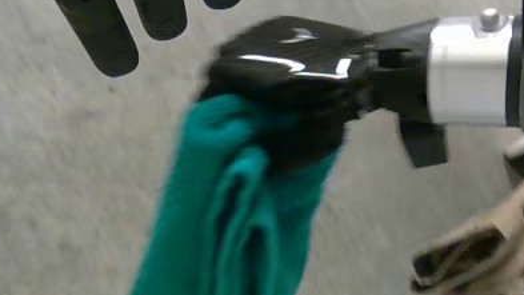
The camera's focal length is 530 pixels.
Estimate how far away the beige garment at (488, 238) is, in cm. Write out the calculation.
True span ≈ 6.2 cm
Opposite edges: (474, 218), (503, 260)
Span in the image = sqrt((503 - 474)^2 + (260 - 218)^2) = 51 px
Distance from the camera = focal length * true span / span in the image = 530 * 6.2 / 51 = 64.4 cm
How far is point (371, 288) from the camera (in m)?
1.076
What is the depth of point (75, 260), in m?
0.675
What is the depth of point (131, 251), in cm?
73.3
